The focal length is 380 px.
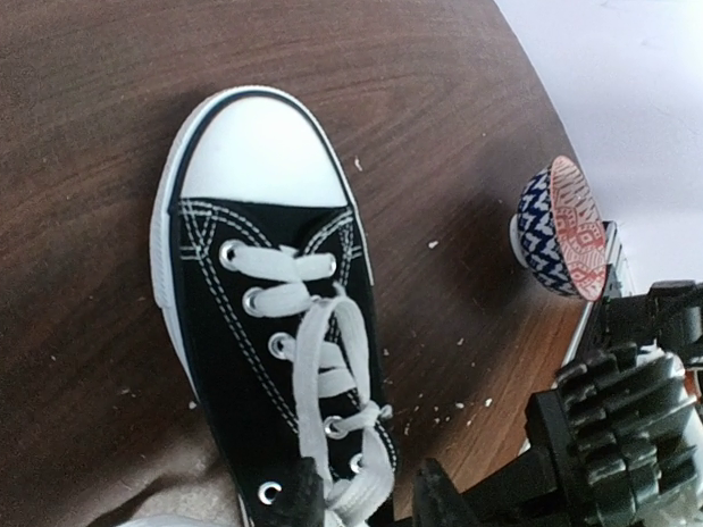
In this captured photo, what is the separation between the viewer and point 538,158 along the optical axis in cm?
36.5

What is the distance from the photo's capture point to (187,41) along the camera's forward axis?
15.8 centimetres

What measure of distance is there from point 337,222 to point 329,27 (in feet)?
0.503

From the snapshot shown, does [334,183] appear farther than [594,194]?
No

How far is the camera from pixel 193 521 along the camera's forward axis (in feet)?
0.392

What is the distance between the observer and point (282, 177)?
13.4 cm

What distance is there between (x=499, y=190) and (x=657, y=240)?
0.425 metres

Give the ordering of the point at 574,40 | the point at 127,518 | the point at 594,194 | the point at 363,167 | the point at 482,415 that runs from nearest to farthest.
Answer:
the point at 127,518 → the point at 363,167 → the point at 482,415 → the point at 574,40 → the point at 594,194

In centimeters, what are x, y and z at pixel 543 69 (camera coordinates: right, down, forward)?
(26.9, -27.8, 45.0)

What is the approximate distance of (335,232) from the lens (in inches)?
5.87

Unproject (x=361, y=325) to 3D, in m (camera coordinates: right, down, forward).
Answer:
(0.004, 0.022, 0.134)

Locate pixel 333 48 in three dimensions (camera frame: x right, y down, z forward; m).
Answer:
(-0.012, -0.135, 0.215)

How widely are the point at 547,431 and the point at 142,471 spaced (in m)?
0.154

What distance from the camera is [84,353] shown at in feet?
0.376

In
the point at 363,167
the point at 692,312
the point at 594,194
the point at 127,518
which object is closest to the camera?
the point at 127,518

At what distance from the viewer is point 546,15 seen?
402mm

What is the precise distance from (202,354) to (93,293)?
0.171 feet

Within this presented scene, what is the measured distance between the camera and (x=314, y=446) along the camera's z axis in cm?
10.5

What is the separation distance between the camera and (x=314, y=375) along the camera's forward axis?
110mm

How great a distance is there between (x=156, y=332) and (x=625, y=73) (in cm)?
59.0

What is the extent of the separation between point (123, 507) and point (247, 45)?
222 millimetres

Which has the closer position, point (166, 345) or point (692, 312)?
point (166, 345)
